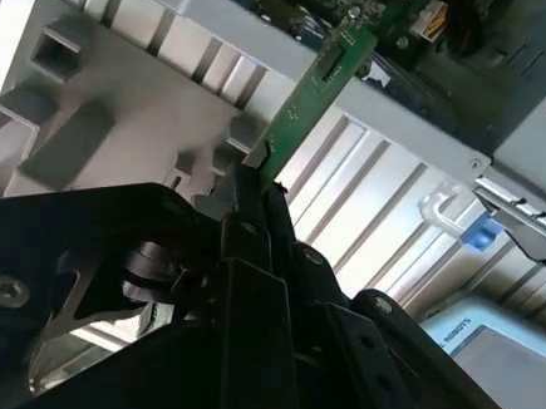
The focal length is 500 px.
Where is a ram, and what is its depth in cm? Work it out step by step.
Position in the image: (315, 95)
Edges: (256, 165), (361, 28)
Size in pixels = sqrt((361 - 256)**2 + (165 - 28)**2) = 173 px
Real size ~ 5.3 cm
Depth = focal length * real size / size in pixels = 500 * 5.3 / 173 = 15.3 cm
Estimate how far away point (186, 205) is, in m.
0.121
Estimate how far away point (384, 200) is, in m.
0.432
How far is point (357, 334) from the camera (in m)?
0.096
